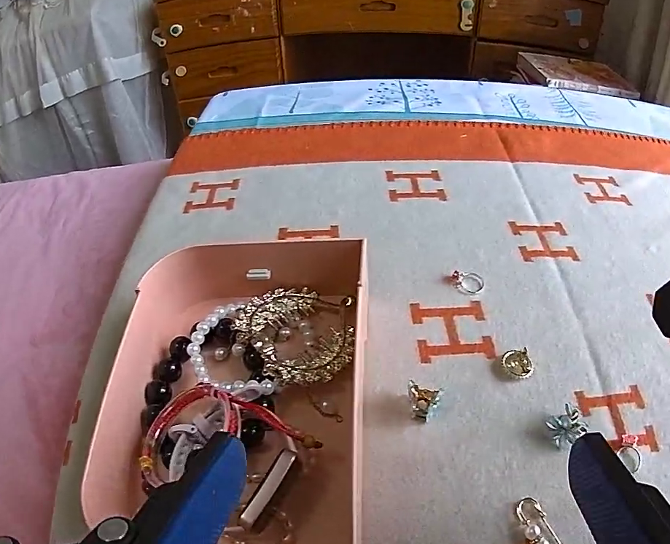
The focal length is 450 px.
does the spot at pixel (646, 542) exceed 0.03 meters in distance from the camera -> Yep.
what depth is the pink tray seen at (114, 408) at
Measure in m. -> 0.203
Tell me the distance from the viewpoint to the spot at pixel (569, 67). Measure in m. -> 0.833
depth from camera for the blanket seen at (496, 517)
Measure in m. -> 0.181
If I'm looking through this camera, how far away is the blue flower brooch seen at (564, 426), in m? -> 0.206
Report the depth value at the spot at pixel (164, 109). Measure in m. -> 1.261
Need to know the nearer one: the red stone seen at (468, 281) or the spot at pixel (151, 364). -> spot at pixel (151, 364)
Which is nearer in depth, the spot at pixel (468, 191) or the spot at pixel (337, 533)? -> spot at pixel (337, 533)
